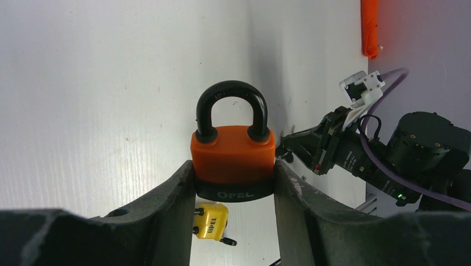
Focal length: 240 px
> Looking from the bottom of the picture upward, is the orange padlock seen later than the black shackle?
no
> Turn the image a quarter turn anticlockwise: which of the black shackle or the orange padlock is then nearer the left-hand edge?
the black shackle
